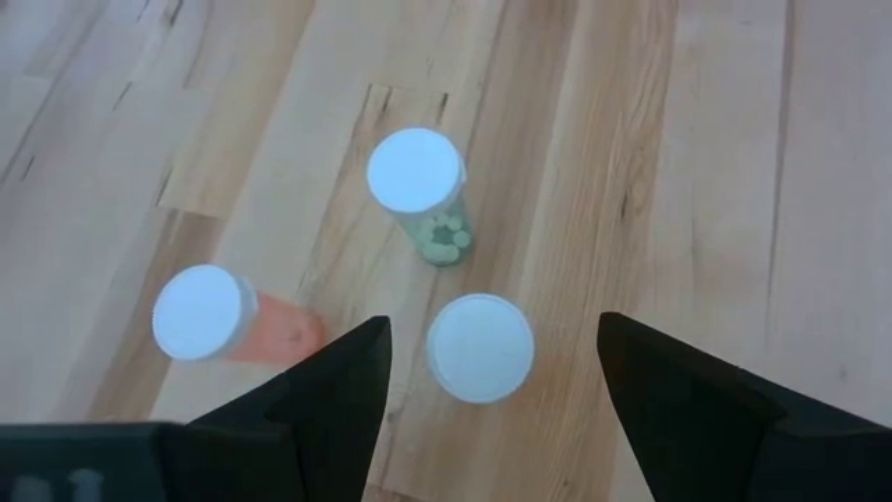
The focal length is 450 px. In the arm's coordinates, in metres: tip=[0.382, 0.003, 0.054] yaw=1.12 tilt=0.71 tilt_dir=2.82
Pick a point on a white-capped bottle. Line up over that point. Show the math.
White-capped bottle: pixel (480, 347)
Going straight down, the gripper lands at: (491, 334)
Error right in the image ≈ -0.003 m
Error up in the image ≈ -0.004 m
Image right, in the arm's axes = (cos(yaw), sin(yaw)) = (cos(1.12), sin(1.12)) = (0.436, 0.900)
Image up, in the arm's axes = (-sin(yaw), cos(yaw)) = (-0.900, 0.436)
Move = error right · image right + error up · image up = -0.003 · (0.436, 0.900) + (-0.004) · (-0.900, 0.436) = (0.002, -0.004) m
Goal = tip + move = (0.382, 0.003) + (0.002, -0.004) = (0.384, -0.001) m
Length of the move = √(0.002² + (-0.004)²) = 0.004 m
Lined up before moving (within 0.02 m)? 0.004 < 0.02, so yes
